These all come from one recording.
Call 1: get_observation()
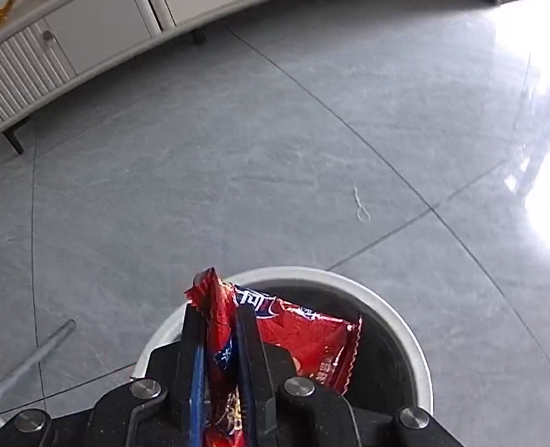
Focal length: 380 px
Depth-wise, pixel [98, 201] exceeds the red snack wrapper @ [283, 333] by 27.3 in.
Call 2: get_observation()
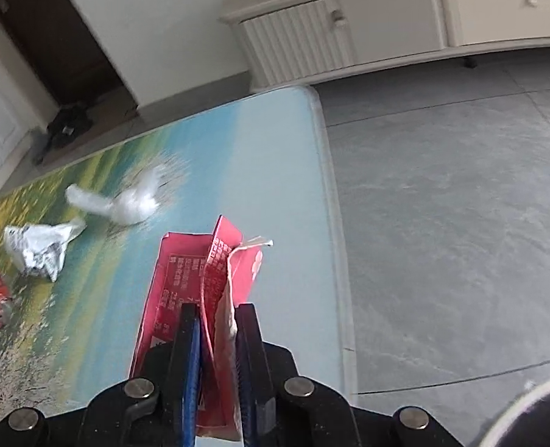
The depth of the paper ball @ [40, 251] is 11.9 in.
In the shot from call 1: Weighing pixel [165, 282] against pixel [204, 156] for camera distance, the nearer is pixel [165, 282].
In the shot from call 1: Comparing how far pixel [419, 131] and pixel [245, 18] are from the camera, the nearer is pixel [419, 131].
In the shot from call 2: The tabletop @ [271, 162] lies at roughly 12.8 in from the camera.
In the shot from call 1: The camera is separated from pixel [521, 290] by 21.1 in.
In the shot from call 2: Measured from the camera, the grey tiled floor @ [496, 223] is 28.4 in away.
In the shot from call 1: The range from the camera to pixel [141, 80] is 44.6 in.
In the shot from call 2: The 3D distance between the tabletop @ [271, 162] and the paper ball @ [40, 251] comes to 9.1 in.
